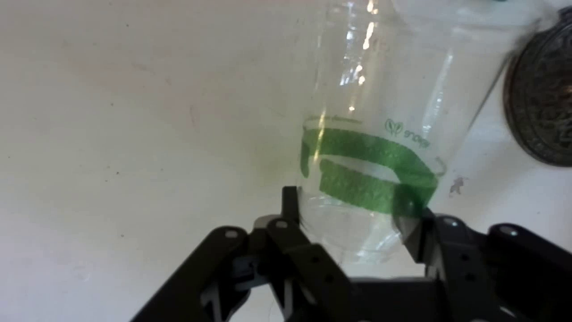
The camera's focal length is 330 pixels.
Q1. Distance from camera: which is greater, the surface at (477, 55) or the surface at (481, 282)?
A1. The surface at (477, 55)

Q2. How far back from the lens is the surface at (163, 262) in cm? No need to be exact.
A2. 19 cm

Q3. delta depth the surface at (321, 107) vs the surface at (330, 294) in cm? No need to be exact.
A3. 10 cm

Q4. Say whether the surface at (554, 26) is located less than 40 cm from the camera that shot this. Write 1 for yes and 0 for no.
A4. 1

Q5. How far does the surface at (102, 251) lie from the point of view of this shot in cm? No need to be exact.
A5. 18 cm

